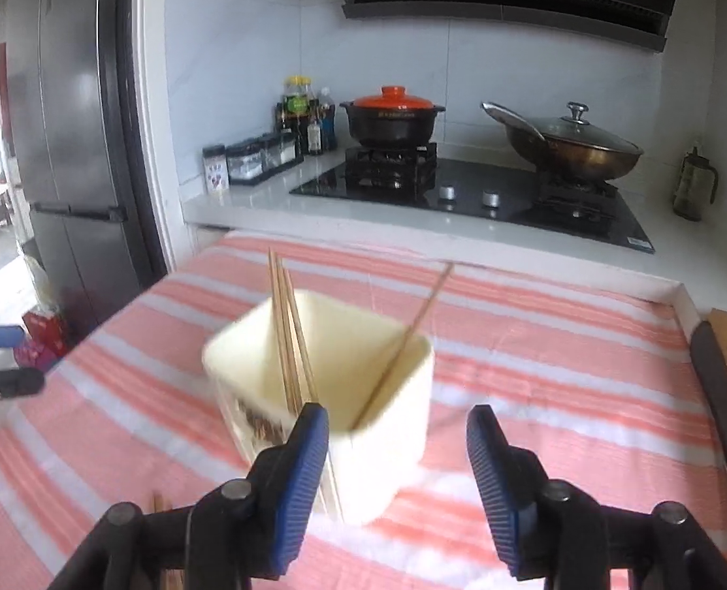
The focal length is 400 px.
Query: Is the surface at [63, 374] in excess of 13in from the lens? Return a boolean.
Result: true
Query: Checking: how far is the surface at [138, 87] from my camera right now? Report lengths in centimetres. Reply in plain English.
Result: The distance between the lens and the surface at [138, 87] is 66.2cm.
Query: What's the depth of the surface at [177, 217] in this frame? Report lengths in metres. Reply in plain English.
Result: In this image, the depth of the surface at [177, 217] is roughly 0.857m.
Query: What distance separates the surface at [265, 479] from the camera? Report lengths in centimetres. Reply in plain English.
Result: The surface at [265, 479] appears at a camera distance of 7.8cm.
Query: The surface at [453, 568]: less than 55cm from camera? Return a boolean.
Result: true
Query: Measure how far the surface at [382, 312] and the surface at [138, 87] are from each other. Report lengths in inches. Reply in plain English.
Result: Measured point to point, the surface at [382, 312] and the surface at [138, 87] are 27.2in apart.
